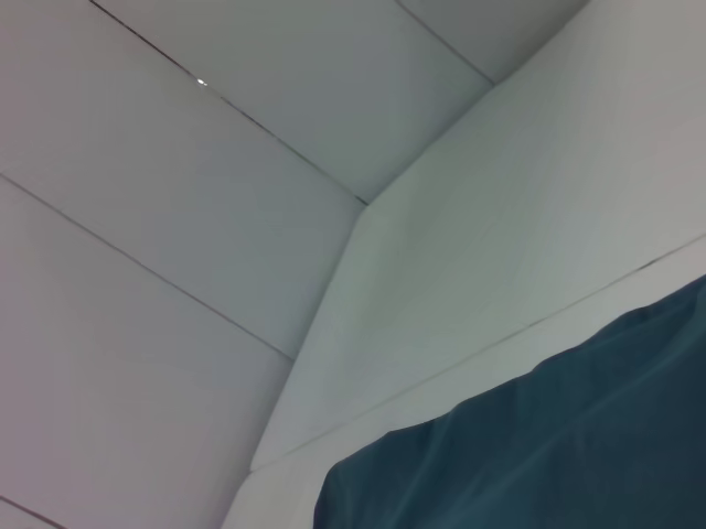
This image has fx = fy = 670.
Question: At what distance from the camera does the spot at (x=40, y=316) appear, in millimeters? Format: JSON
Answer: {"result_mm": 948}

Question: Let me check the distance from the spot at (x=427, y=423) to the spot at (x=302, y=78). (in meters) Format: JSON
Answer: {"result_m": 0.699}

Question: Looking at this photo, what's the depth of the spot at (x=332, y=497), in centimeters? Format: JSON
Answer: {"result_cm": 67.6}

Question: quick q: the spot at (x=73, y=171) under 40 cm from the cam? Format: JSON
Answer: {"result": false}

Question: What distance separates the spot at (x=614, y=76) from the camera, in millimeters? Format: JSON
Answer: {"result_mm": 706}

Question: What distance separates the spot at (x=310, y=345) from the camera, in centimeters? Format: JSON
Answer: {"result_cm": 110.7}

